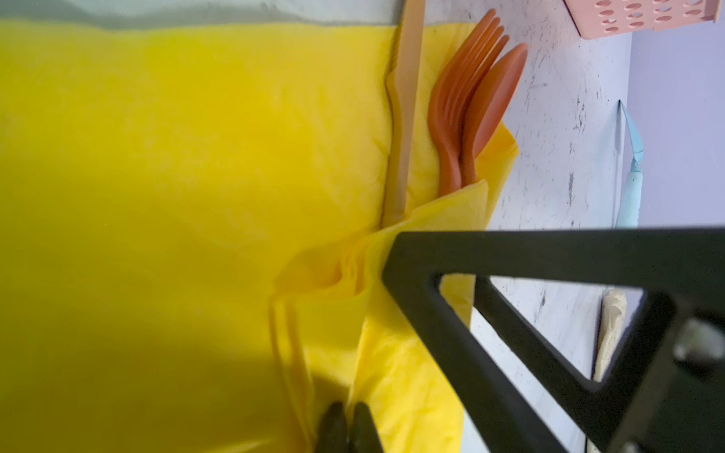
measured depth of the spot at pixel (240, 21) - 73 millimeters.
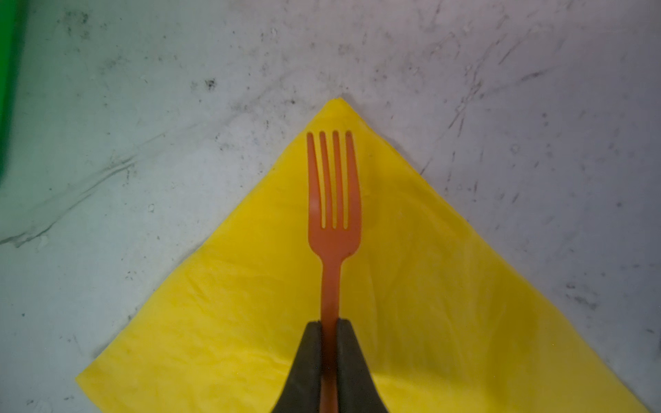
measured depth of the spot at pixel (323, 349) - 88 millimeters.
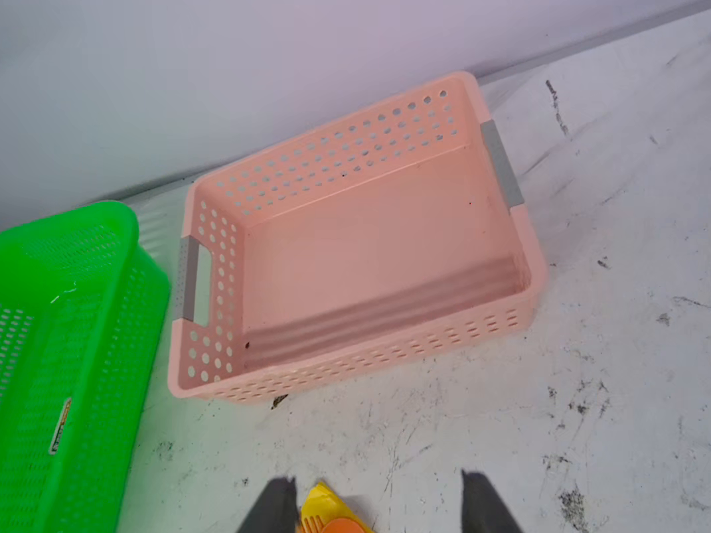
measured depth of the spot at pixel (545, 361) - 339 millimeters.
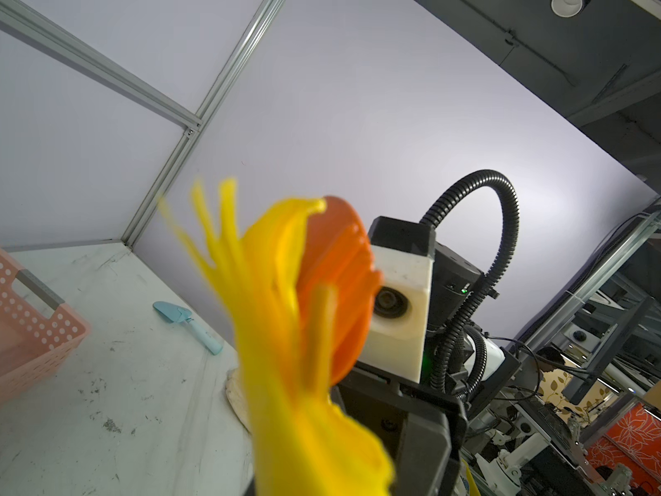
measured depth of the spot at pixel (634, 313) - 604 millimeters.
